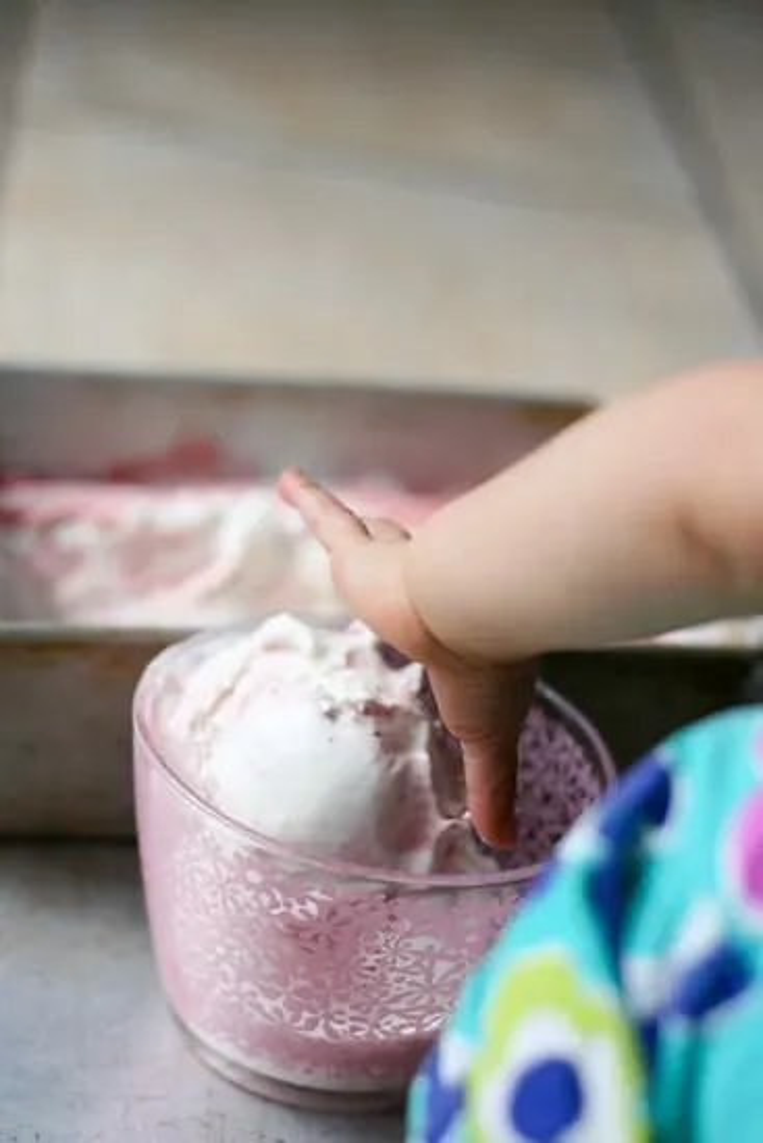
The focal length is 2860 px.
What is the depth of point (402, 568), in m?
0.508
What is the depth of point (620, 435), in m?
0.461
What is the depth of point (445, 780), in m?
0.544
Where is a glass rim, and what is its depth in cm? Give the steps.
Position in the image: (354, 867)
Edge pixels: (134, 763), (603, 792)
Apparent size = √((603 - 134)² + (792 - 763)²) = 470 px
Actual size ≈ 9.3 cm
Distance = focal length · actual size / apparent size = 2860 · 9.3 / 470 = 56.6 cm
